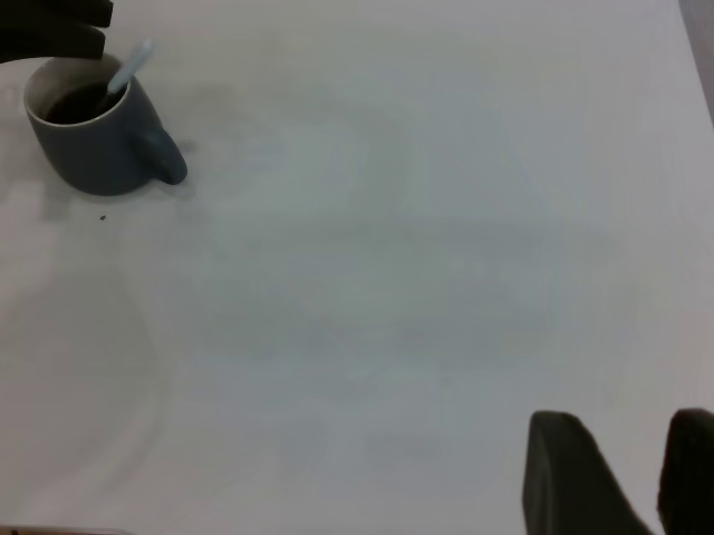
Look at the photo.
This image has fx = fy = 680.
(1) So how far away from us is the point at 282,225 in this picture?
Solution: 22.2 in
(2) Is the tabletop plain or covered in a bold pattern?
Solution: Mostly plain, with faint smudges
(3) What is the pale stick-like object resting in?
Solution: The dark grey mug
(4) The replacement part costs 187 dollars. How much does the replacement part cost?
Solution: 187 dollars
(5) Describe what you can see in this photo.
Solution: A dark grey mug with a light-coloured stick or handle poking out of it sits near the top left of a pale, mostly empty surface. A black shape reaches in over the mug from the left edge. Two dark gripper fingers show at the bottom right.
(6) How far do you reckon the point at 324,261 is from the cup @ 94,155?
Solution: 7.7 in
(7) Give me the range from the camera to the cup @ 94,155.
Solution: 20.9 in
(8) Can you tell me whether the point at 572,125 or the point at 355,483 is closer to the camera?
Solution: the point at 355,483
